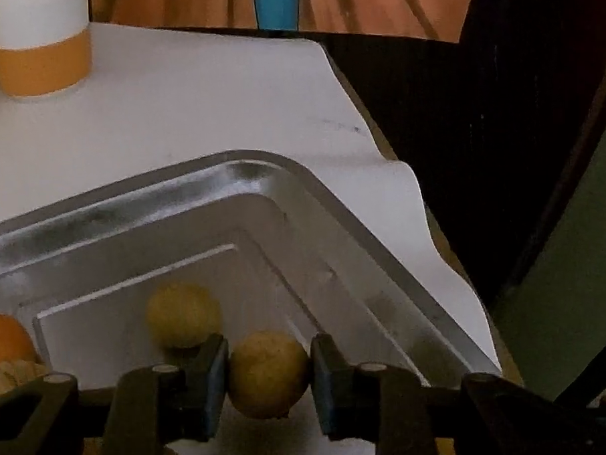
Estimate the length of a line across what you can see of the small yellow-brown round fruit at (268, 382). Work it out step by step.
Actual size ≈ 2.6 cm
Opposite edges: (268, 331), (268, 417)
Size in pixels = 417 - 331 = 86 px
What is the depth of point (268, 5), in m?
0.67
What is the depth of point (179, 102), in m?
0.35
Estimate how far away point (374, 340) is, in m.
0.20
